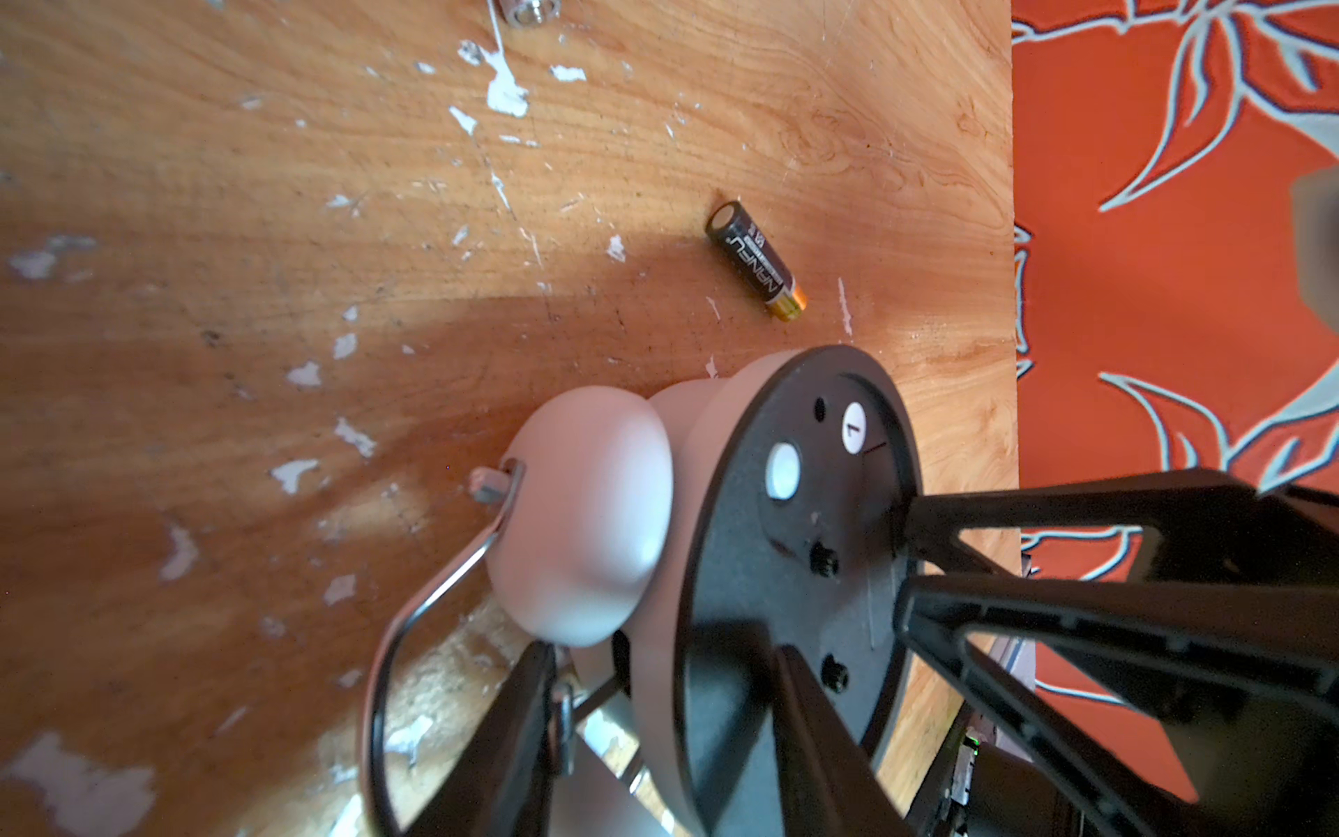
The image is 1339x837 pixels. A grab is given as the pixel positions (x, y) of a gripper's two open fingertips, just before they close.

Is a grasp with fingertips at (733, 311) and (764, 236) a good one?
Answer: Yes

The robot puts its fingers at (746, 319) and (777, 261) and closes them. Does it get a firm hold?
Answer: Yes

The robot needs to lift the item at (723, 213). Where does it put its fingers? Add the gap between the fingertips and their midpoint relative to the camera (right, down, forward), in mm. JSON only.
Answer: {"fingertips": [[723, 323], [767, 220]], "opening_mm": 46, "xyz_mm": [25, -45, 168]}

